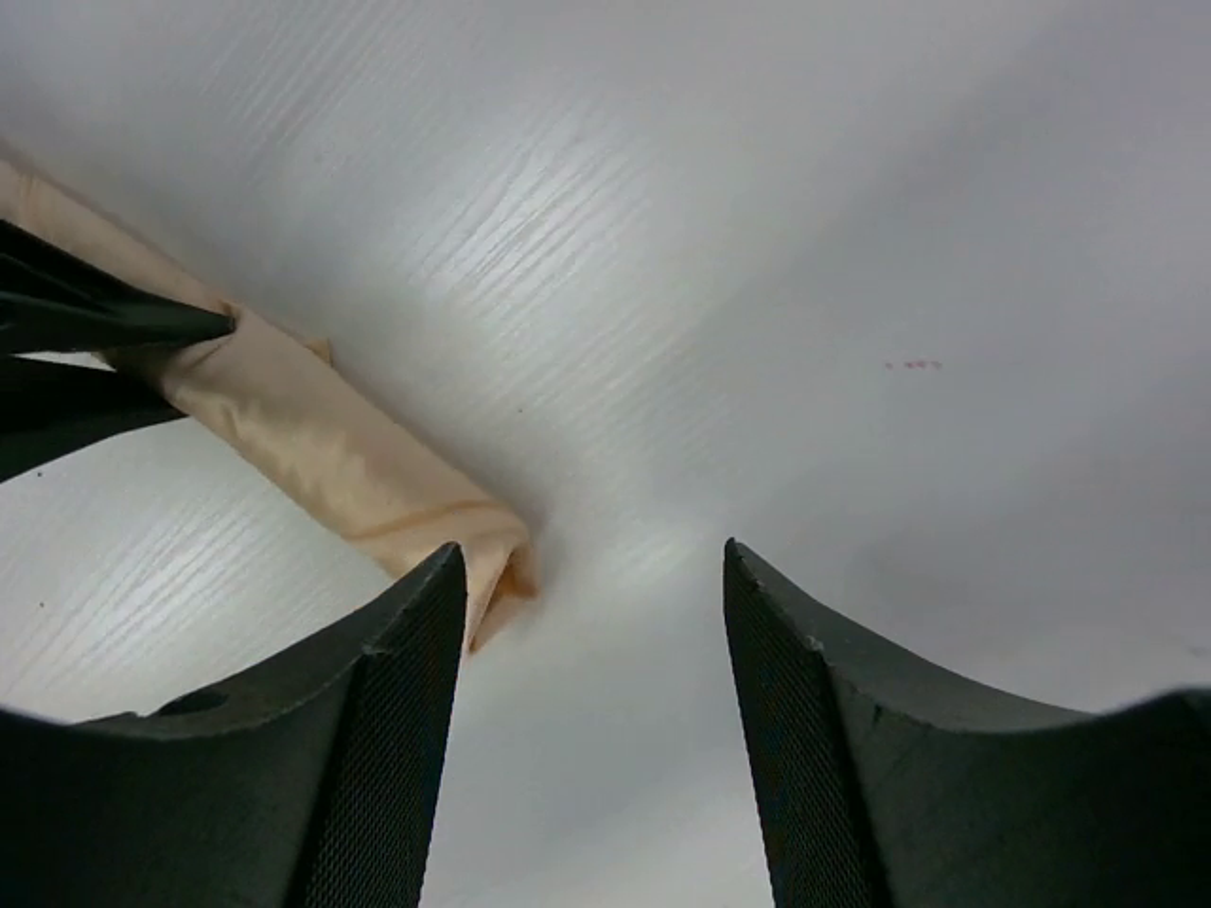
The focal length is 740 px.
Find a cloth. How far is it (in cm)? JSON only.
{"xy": [271, 396], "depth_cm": 24.2}
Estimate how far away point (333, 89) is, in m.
0.234
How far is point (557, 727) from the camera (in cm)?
24.9
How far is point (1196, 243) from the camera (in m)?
0.177
